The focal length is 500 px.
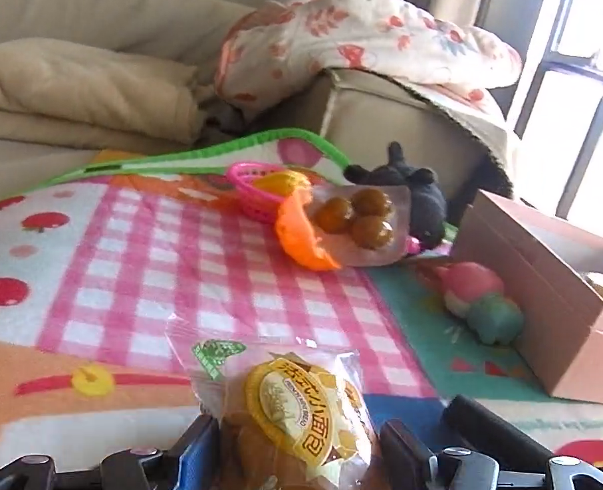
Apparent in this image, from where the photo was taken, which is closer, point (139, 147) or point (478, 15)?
point (139, 147)

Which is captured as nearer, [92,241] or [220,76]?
[92,241]

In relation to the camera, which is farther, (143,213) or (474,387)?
(143,213)

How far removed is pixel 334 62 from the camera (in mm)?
555

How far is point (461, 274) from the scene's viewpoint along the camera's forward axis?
1.065 ft

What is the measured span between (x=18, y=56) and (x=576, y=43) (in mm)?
3115

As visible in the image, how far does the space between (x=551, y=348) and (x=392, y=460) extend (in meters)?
0.214

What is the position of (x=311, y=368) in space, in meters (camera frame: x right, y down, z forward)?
(0.003, 0.034, 0.136)

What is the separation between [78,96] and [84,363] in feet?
1.736

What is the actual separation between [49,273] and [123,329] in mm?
58

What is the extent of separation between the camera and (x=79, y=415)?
0.161 m

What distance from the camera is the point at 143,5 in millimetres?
944

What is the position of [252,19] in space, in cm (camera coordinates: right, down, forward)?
(-6.8, -32.9, 66.8)

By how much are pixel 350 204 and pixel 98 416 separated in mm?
236

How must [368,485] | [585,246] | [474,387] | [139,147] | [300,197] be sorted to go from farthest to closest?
[139,147] → [585,246] → [300,197] → [474,387] → [368,485]

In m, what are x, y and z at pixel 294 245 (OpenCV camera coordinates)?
(-0.005, 0.000, 0.319)

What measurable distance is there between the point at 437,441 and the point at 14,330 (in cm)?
19.6

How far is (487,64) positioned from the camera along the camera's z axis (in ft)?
1.989

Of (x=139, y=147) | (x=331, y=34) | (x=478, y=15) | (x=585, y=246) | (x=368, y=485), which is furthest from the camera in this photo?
(x=478, y=15)

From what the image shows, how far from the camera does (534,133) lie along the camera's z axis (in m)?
3.092

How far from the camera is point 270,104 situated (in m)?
0.637

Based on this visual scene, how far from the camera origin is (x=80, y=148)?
2.108ft

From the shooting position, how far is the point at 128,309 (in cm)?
22.9
